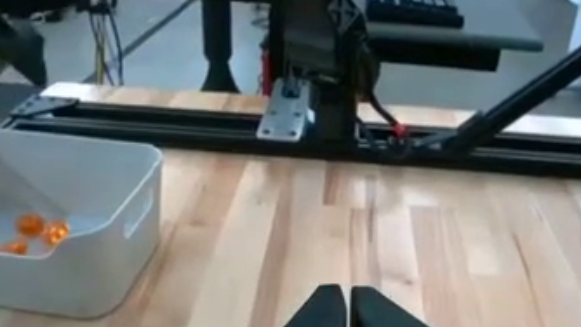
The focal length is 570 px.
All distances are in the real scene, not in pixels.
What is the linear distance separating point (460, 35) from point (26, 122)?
0.633 meters

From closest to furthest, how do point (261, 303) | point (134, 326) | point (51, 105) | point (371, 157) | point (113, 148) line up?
point (134, 326), point (261, 303), point (113, 148), point (371, 157), point (51, 105)

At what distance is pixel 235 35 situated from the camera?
3.347 metres

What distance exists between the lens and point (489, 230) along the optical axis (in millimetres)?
527

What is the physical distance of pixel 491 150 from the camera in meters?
0.632

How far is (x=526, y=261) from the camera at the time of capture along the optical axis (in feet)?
1.586

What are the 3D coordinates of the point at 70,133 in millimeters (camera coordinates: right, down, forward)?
(-254, -34, 658)

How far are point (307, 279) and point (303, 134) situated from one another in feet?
0.769

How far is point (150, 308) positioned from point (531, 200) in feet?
1.290

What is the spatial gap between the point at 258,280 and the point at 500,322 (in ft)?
0.623

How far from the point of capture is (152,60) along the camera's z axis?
3372 millimetres

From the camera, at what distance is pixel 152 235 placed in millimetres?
468

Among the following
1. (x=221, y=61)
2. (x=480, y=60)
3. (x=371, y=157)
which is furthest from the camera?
(x=221, y=61)

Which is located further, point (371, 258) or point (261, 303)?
point (371, 258)

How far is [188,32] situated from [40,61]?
3.697m

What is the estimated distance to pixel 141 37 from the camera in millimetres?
3561

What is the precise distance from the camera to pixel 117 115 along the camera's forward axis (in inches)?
27.35

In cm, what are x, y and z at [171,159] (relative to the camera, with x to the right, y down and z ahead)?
(-13.2, -0.4, 63.1)

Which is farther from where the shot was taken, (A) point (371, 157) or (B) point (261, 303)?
(A) point (371, 157)

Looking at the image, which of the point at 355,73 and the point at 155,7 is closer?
the point at 355,73

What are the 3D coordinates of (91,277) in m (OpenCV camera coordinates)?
(-0.138, 0.079, 0.386)

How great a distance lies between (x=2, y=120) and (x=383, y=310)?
67.5 cm

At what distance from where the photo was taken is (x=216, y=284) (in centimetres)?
44.6
